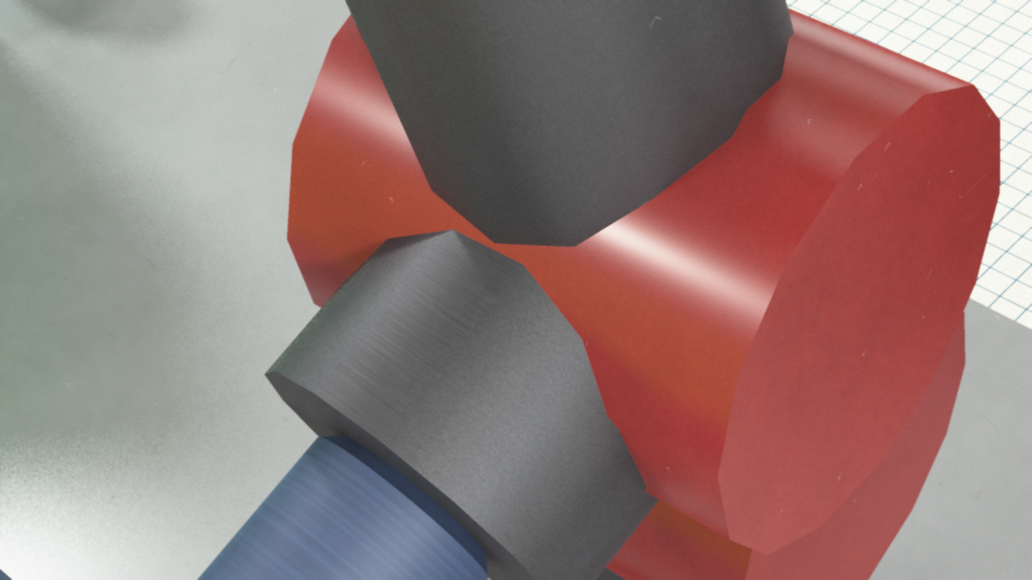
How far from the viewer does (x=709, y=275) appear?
35.1cm

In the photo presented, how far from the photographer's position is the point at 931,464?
52.0 centimetres

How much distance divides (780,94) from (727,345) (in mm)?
45

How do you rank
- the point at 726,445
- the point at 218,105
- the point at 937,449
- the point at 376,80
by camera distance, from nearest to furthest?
the point at 726,445 < the point at 376,80 < the point at 937,449 < the point at 218,105

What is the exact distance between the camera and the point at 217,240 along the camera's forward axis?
781 mm

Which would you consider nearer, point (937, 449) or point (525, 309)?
point (525, 309)

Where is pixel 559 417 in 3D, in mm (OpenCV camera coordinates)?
(7, 22, 366)

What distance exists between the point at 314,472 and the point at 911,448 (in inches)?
7.01

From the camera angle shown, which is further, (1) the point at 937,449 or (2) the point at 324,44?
(2) the point at 324,44

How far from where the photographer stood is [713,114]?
1.155ft

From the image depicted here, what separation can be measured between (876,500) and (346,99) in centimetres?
18.0

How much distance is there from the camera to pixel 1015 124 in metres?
2.190

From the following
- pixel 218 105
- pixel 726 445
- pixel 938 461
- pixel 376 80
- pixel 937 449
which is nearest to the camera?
pixel 726 445

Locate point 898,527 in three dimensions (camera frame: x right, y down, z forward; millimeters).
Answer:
(94, 58, 521)

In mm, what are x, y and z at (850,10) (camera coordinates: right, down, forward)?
(369, -308, 2347)

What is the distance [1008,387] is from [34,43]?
421 mm

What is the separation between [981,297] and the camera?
2.003 meters

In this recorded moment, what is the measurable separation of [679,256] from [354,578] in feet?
0.264

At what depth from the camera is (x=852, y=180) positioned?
351mm

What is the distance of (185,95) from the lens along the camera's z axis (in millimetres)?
846

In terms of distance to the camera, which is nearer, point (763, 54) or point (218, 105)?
point (763, 54)

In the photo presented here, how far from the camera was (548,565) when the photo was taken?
372 millimetres

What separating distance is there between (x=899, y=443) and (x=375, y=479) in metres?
0.165
